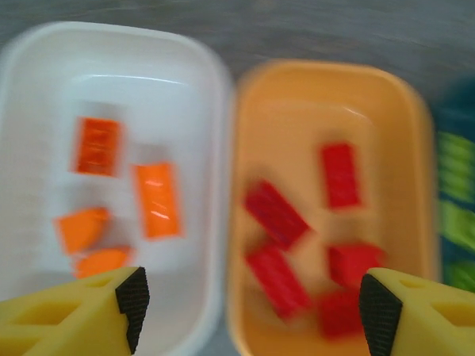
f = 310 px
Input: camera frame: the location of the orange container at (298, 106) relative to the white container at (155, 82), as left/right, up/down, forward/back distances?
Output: 135 millimeters to the right, 18 millimeters down, 26 millimeters forward
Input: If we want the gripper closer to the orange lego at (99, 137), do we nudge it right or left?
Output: Left
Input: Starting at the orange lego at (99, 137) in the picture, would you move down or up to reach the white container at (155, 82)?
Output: Up
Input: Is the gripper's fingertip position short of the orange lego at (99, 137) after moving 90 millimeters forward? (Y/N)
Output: Y
